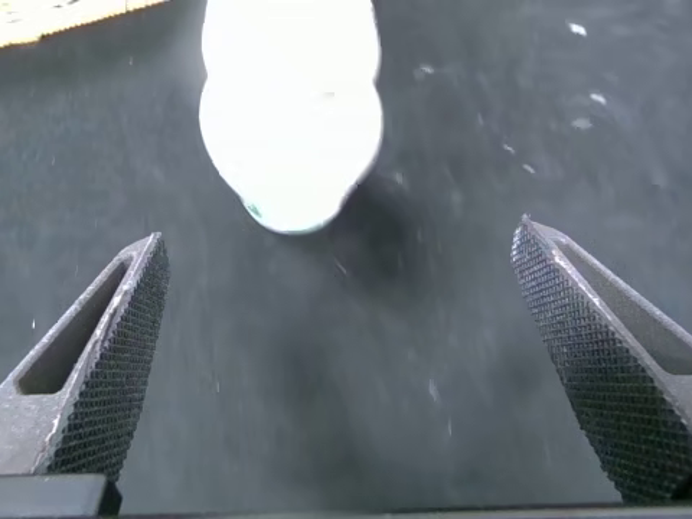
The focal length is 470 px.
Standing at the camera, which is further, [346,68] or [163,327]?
[163,327]

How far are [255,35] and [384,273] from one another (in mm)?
154

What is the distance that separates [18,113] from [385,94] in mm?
180

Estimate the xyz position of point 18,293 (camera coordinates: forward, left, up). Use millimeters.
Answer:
(204, 154, -16)

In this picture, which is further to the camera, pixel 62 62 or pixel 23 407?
pixel 62 62

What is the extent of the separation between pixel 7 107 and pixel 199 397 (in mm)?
169

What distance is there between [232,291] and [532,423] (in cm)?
15.4

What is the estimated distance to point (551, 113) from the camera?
23.9cm

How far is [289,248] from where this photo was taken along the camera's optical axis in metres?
0.220

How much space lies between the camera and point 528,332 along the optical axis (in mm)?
230

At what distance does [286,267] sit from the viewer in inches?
8.64

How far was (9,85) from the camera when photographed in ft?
0.693

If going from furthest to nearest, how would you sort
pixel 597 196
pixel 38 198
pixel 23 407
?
pixel 597 196 > pixel 38 198 > pixel 23 407

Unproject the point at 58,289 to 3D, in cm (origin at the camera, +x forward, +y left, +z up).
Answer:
(20.6, 13.5, -1.4)

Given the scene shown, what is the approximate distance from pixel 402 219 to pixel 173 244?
0.361ft

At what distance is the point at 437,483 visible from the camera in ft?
0.719

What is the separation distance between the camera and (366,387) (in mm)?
220

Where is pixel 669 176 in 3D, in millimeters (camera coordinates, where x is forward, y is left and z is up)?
(242, -158, 41)

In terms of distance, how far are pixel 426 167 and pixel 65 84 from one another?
0.181 metres

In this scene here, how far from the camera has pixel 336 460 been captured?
8.47 inches

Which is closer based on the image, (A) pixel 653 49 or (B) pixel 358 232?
(B) pixel 358 232

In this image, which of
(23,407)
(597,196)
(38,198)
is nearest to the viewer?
(23,407)

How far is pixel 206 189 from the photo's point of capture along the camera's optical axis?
219 mm
